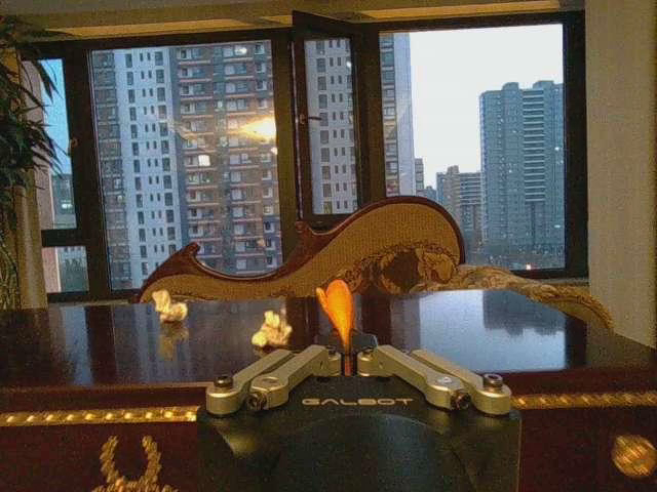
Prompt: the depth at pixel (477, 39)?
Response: approx. 7.6 ft

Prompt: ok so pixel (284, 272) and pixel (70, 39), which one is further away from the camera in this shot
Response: pixel (70, 39)

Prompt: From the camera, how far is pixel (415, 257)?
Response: approx. 5.2 ft

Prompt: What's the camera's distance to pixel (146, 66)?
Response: approx. 7.7 ft

